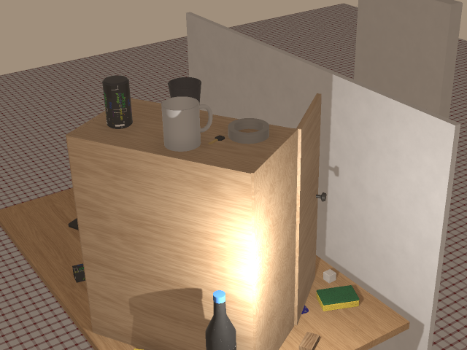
Between the bottle @ (220,327) and the sponge @ (337,297), the nearer to the camera turns out to be the bottle.
Of the can @ (117,101) and the spot at (293,326), nearest the camera position is the can @ (117,101).
The range from the camera to the spot at (103,119) is 1.94 metres.
The z-distance from the camera to the mug @ (183,123) is 1.73 metres.
The camera's distance to the spot at (155,315) comes out to 1.99 metres.
The z-distance from the camera to the spot at (272,318) is 1.96 metres.
